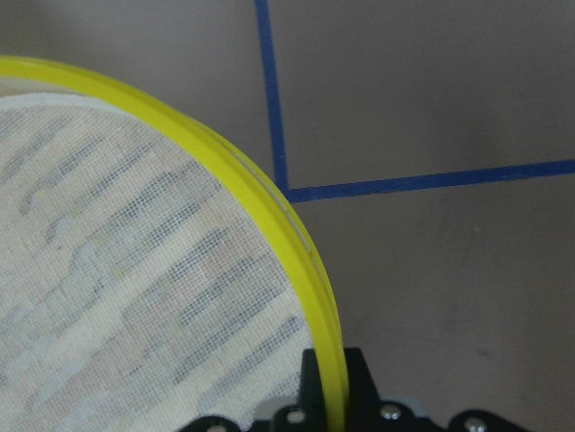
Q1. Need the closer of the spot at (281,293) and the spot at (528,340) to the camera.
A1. The spot at (281,293), it seems.

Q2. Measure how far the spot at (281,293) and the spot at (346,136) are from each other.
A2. Around 20.5cm, point to point.

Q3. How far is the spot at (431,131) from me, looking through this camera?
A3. Roughly 32.3cm from the viewpoint.

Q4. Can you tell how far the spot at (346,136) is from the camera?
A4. Around 33.2cm.

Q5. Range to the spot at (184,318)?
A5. The depth is 16.3cm.

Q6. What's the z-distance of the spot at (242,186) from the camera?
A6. Its depth is about 12.4cm.

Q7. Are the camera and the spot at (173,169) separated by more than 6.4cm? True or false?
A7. true

